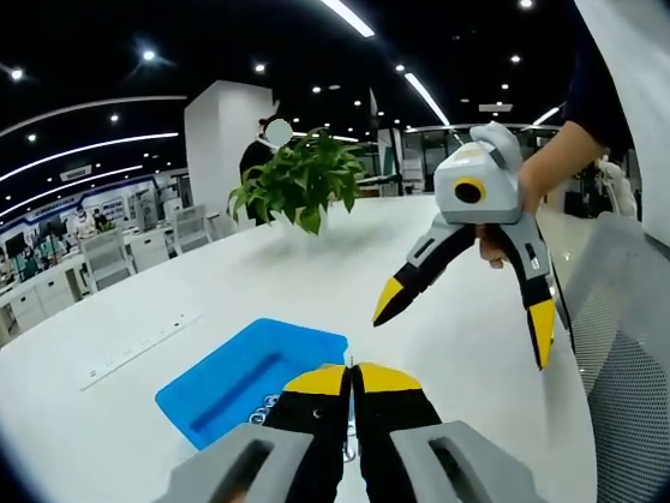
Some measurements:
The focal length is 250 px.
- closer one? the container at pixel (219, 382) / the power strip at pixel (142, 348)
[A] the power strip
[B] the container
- B
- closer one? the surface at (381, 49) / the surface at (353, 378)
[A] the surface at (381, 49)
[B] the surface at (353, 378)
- B
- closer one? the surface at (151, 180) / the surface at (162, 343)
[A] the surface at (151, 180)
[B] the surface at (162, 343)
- B
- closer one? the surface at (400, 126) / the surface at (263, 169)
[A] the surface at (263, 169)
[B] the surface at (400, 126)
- A
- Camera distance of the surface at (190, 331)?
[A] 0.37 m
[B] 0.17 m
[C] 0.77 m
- A
